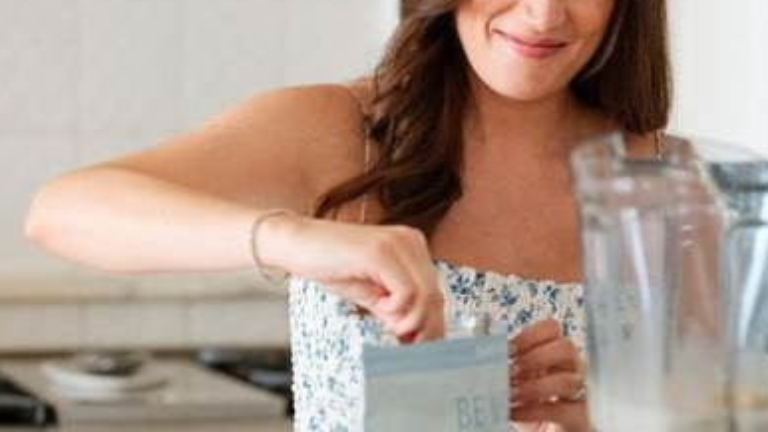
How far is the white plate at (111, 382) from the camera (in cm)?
255.9
